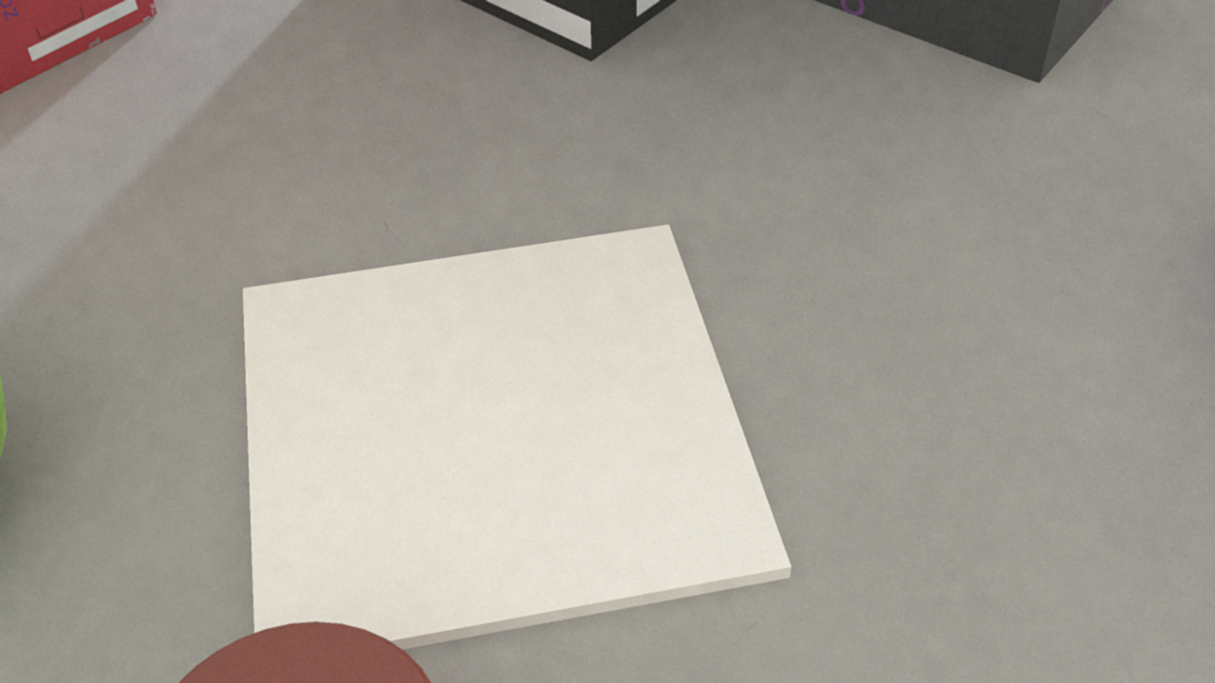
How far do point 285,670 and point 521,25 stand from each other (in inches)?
9.69

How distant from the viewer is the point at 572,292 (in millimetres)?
336

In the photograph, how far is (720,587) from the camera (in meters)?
0.280

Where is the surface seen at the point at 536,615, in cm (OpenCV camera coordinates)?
(-1.4, 5.4, 27.3)

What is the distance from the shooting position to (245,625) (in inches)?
10.90

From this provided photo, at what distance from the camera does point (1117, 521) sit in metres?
0.291

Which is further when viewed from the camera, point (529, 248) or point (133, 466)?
point (529, 248)

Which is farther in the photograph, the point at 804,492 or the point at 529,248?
the point at 529,248

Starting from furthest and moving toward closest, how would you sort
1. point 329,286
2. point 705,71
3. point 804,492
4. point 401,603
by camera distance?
point 705,71
point 329,286
point 804,492
point 401,603

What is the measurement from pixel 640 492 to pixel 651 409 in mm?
23

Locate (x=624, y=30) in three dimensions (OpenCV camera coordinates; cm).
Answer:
(0.5, -9.2, 41.3)

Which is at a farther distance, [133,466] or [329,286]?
[329,286]

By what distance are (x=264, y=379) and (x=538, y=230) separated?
0.081 meters

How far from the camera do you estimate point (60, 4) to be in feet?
1.317

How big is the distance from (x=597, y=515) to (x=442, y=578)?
0.034m

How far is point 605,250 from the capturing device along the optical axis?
1.134 feet

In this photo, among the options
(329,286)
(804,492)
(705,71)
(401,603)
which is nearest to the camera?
(401,603)

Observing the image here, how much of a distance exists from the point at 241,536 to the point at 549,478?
6.6 cm

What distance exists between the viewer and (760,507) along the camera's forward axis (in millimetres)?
290

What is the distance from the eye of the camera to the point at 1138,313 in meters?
0.333

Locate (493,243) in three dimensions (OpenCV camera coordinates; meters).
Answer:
(-0.029, -0.025, 0.354)

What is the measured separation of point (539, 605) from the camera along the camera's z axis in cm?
27.4

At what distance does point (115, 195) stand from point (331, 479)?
12.3 cm
